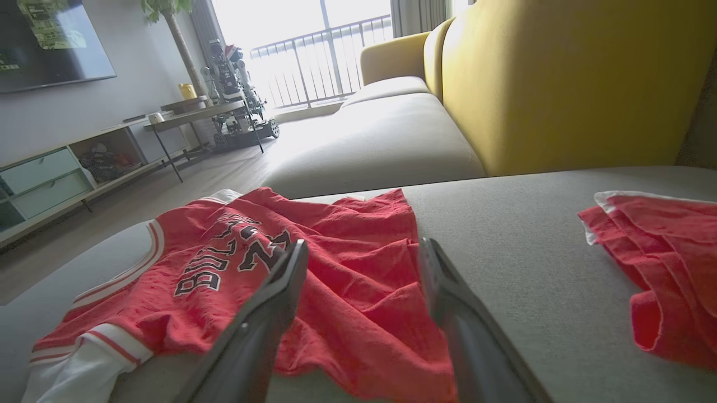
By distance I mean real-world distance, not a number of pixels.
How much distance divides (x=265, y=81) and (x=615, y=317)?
452.8 cm

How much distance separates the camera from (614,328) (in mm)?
180

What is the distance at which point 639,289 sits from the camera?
7.87 inches

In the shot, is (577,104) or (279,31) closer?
(577,104)

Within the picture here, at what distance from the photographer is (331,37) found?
11.530 feet

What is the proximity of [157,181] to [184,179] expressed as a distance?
1.218 feet

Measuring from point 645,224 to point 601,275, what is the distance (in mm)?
49

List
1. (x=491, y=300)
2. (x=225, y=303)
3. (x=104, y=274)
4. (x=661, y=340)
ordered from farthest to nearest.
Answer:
1. (x=104, y=274)
2. (x=225, y=303)
3. (x=491, y=300)
4. (x=661, y=340)

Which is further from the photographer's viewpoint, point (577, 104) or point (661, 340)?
point (577, 104)

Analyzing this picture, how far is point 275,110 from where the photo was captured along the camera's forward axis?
13.313 feet

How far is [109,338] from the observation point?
0.221m

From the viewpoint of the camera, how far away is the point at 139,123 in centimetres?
225.3

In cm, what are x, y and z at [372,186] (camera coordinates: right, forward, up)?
(3.0, 63.1, 8.7)

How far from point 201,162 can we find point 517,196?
297.9 cm

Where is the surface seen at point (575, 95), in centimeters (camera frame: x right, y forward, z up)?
(35.7, 44.6, 21.3)

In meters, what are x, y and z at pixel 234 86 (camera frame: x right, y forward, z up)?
(-1.241, 2.720, 1.369)

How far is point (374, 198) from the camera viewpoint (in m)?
0.400

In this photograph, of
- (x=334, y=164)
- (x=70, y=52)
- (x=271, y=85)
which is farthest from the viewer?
(x=271, y=85)

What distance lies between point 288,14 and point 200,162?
2.272m

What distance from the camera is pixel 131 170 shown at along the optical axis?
2.211m

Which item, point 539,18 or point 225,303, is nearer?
point 225,303

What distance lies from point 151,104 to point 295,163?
3037 mm

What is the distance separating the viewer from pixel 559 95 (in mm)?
454
